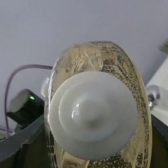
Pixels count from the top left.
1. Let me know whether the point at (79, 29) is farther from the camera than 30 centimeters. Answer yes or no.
Yes
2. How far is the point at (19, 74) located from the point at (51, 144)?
The distance is about 81.8 centimeters.
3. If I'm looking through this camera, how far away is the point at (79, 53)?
Depth: 10.7 centimeters.
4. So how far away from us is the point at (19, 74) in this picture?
88.1 centimeters, roughly.
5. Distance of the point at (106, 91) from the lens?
Roughly 7.8 centimeters from the viewpoint.
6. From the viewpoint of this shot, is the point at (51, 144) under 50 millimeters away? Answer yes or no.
No
